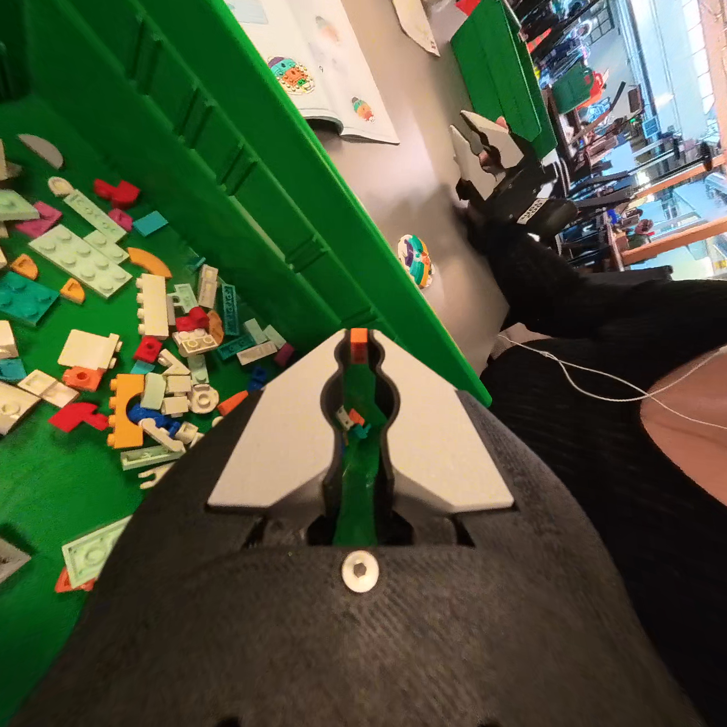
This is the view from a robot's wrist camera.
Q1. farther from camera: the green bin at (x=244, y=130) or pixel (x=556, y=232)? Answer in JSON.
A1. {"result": "pixel (x=556, y=232)"}

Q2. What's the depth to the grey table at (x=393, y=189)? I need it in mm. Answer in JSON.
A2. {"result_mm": 361}

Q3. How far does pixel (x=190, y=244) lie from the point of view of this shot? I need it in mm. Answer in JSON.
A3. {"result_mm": 175}

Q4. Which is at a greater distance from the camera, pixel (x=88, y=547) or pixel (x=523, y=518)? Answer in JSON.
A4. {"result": "pixel (x=88, y=547)"}

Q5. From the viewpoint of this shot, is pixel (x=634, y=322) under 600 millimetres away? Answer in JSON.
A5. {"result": true}

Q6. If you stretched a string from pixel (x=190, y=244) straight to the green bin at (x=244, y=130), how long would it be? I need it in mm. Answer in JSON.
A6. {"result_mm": 76}

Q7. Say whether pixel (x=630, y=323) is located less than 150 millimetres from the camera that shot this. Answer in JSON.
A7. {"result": false}

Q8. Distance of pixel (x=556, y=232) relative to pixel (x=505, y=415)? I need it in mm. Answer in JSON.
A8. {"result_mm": 245}

